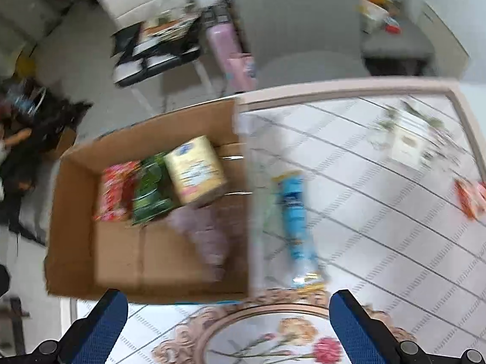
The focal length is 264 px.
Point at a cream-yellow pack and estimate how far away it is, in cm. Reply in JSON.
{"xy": [195, 171], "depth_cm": 37.2}
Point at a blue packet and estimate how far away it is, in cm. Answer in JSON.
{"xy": [296, 224], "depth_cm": 35.2}
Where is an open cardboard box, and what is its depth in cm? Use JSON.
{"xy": [72, 202], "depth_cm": 42.1}
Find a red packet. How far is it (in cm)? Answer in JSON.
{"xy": [115, 189], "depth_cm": 43.1}
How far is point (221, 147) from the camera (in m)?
0.426
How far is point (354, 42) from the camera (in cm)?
66.1
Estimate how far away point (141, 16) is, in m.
0.993
